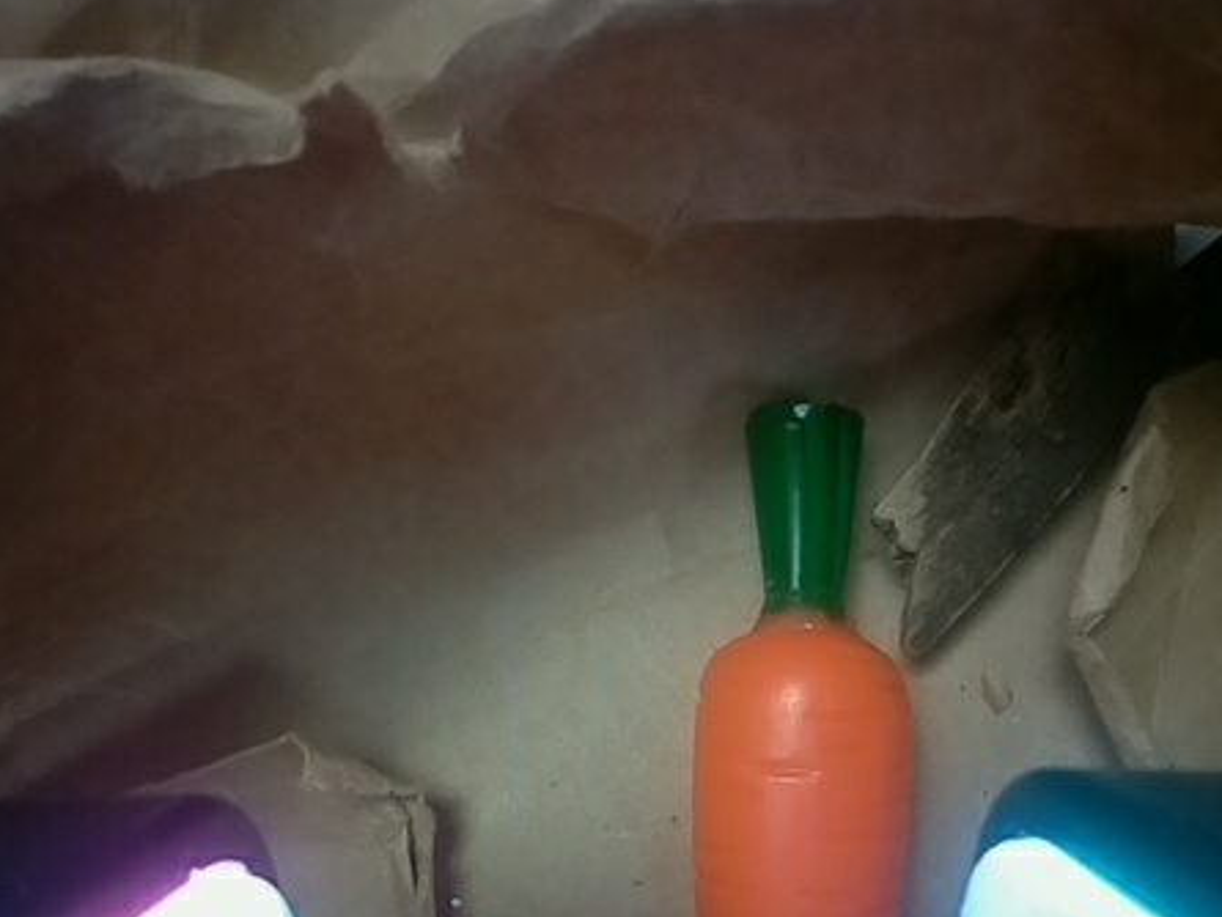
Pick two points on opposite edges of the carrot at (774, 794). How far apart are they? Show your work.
Physical size ~ 2.8 cm
Edges: (696, 794), (910, 794)
Apparent size = 910 - 696 = 214 px
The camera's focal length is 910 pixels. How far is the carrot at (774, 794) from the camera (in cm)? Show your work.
Depth = focal length * physical size / apparent size = 910 * 2.8 / 214 = 11.9 cm
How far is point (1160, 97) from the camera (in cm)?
7.4
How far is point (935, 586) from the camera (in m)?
0.14
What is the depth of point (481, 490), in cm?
14.4
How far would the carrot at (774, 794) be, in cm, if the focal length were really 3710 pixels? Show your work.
Depth = focal length * physical size / apparent size = 3710 * 2.8 / 214 = 48.5 cm
